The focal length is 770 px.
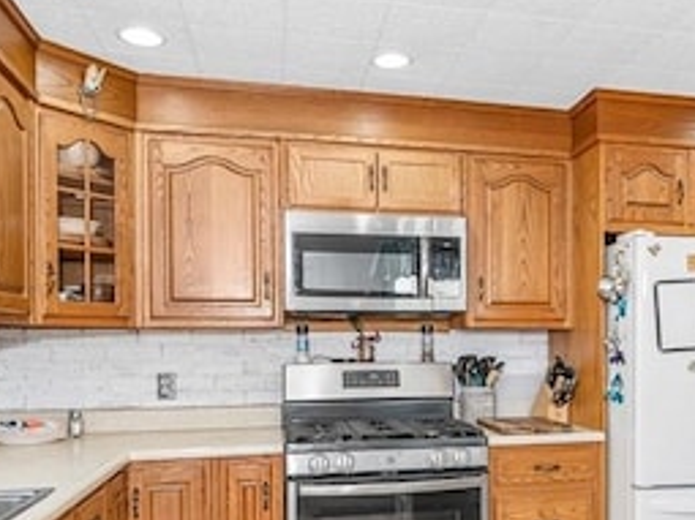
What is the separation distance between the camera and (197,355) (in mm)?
3716

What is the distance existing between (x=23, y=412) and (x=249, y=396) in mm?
935

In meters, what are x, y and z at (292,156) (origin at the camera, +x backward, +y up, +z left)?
(-3.51, 0.43, 0.20)

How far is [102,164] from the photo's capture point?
3404 mm

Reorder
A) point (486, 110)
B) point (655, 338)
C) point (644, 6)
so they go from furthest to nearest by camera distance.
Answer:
point (486, 110), point (655, 338), point (644, 6)

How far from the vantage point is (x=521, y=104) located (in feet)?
11.7

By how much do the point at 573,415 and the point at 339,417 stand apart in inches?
44.1

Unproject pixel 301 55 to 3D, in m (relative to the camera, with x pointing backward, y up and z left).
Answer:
(-3.13, 0.75, 0.14)

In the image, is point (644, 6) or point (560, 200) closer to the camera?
point (644, 6)

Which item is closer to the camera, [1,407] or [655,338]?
[655,338]

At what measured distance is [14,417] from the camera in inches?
138

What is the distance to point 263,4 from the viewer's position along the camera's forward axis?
2.70 metres

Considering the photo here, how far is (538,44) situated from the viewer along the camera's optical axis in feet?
9.41

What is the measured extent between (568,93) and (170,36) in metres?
1.61

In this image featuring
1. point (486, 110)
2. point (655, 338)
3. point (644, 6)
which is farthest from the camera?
point (486, 110)

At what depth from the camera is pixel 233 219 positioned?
3471 mm

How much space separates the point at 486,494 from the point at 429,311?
2.84ft

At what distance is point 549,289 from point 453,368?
600mm

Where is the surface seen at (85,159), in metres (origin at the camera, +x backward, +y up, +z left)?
(-3.34, 0.37, 0.98)

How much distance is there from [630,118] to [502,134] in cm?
59

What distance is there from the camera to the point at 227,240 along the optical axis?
3.46 m

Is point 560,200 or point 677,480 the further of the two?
point 560,200

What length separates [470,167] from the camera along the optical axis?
3.57 meters
